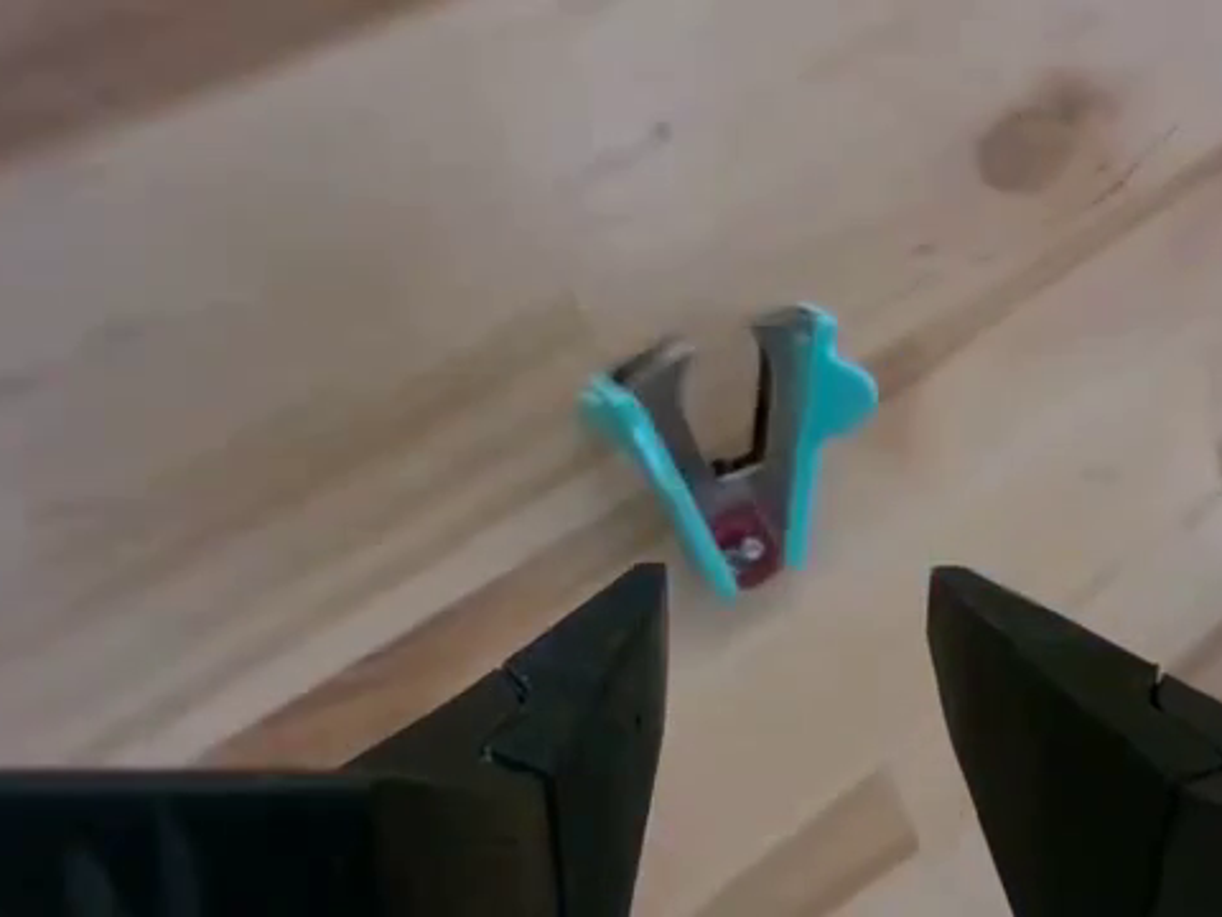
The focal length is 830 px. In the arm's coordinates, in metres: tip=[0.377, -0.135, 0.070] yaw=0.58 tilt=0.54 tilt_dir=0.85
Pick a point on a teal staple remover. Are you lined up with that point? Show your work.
Teal staple remover: at (749, 513)
Spot straight below the gripper: (601, 499)
Offset right in the picture: about 0.027 m
Offset up in the picture: about -0.003 m
Picture right, in the arm's axes = (cos(yaw), sin(yaw)) = (cos(0.58), sin(0.58)) = (0.836, 0.548)
Picture up, in the arm's axes = (-sin(yaw), cos(yaw)) = (-0.548, 0.836)
Move = offset right * picture right + offset up * picture up = 0.027 * (0.836, 0.548) + (-0.003) * (-0.548, 0.836) = (0.024, 0.012) m
Target = tip + move = (0.377, -0.135) + (0.024, 0.012) = (0.401, -0.123) m
Distance to move = sqrt(0.024^2 + 0.012^2) = 0.027 m
Lined up (within 0.02 m)? 0.027 >= 0.02, so no
